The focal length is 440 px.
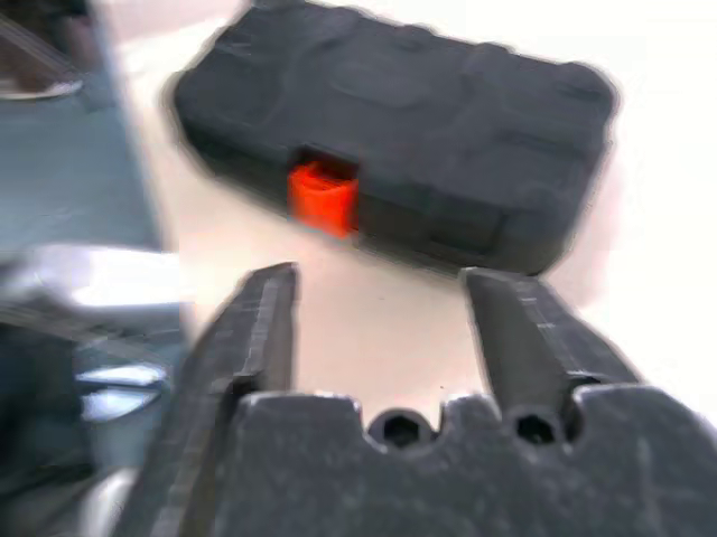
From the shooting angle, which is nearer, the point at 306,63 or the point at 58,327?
the point at 306,63

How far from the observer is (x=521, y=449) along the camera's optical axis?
55 mm

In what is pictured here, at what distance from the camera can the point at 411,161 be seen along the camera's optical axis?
0.203m

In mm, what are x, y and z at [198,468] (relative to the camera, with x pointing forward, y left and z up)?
(61, 22, -28)

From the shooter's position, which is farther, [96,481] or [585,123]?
[96,481]

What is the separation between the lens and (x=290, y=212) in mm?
238

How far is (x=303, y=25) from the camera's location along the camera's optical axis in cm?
25.8

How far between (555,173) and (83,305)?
0.408 meters

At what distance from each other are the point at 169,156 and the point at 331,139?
13.8 centimetres

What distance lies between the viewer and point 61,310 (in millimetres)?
398

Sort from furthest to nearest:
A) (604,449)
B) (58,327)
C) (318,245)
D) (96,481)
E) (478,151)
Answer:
(58,327), (96,481), (318,245), (478,151), (604,449)

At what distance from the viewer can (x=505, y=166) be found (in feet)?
0.657

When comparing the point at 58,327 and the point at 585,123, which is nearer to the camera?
the point at 585,123

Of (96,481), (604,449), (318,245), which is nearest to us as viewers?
(604,449)

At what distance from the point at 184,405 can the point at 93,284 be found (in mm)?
421

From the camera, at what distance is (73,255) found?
430mm

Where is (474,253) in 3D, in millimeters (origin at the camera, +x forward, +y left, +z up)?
(204, -54, 5)

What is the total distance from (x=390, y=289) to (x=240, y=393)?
0.543ft

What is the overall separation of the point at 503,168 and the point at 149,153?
8.91 inches

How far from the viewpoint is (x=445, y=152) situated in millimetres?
205

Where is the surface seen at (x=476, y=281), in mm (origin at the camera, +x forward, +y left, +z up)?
(103, -28, -4)

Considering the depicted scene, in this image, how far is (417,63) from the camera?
0.239m
